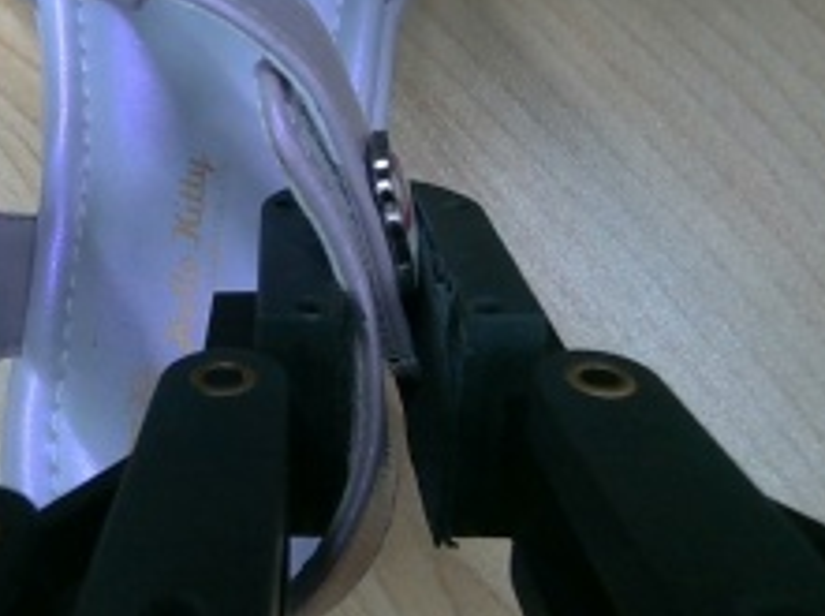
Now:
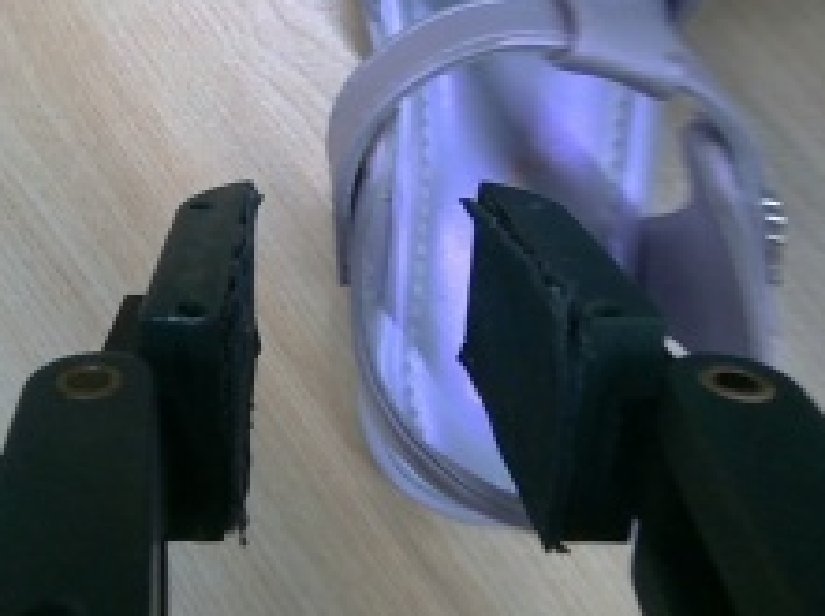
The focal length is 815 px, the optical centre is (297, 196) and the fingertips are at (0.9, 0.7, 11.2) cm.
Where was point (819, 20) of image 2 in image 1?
out of view
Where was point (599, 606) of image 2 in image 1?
out of view
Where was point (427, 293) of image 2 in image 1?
[79, 331]
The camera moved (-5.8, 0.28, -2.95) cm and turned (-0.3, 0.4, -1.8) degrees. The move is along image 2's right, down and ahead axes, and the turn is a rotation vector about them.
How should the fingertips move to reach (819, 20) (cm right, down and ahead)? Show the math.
Match in image 1: out of view, so can't triangulate
Depth ≈ 17.1 cm
Right of the camera = (x − centre x) × depth / focal length = (819 − 297) × 17.1 / 815 = 11.0 cm
Down from the camera = (y − centre y) × depth / focal length = (20 − 196) × 17.1 / 815 = -3.7 cm
From the fingertips = (right, down, depth) − fingertips = (11.0, -3.7, 17.1) − (0.9, 0.7, 11.2) = (10.1, -4.4, 5.9) cm
Between the fingers? no
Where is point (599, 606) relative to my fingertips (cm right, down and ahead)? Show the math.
Match in image 1: out of view, so can't triangulate
Depth ≈ 16.3 cm
Right of the camera = (x − centre x) × depth / focal length = (599 − 297) × 16.3 / 815 = 6.0 cm
Down from the camera = (y − centre y) × depth / focal length = (606 − 196) × 16.3 / 815 = 8.2 cm
From the fingertips = (right, down, depth) − fingertips = (6.0, 8.2, 16.3) − (0.9, 0.7, 11.2) = (5.1, 7.5, 5.1) cm
Between the fingers? no
